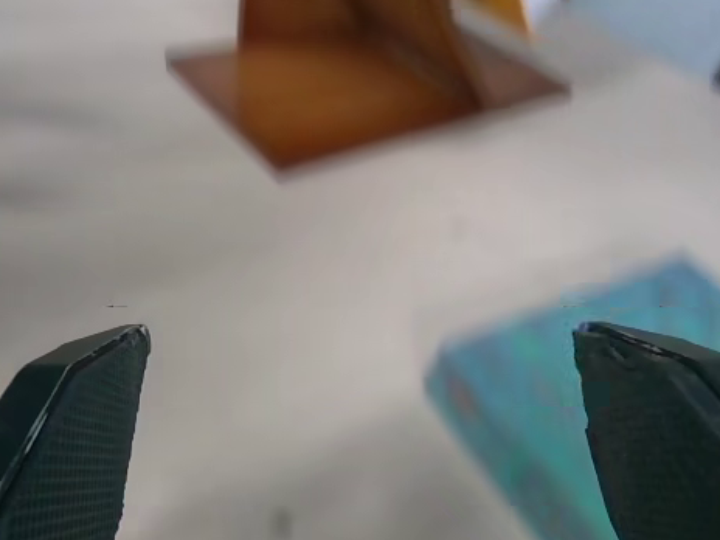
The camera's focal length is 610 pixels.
Q: The point at (11, 488) vs the point at (199, 65): is the first one nearer the camera?
[1] Yes [2] No
A: [1]
Q: Is the point at (11, 396) located more distant from the camera compared to the point at (658, 278)?
[1] Yes [2] No
A: [2]
Q: Give me the direct distance from the point at (55, 371) to the point at (619, 411). Use inches. No need to be exact.
A: 3 inches.
Q: Estimate the distance between the camera and the point at (269, 134).
[1] 16 inches [2] 27 inches [3] 45 inches [4] 9 inches
A: [1]
Q: 2 inches — is the point at (55, 371) closer than that to the camera?
[1] No [2] Yes
A: [1]
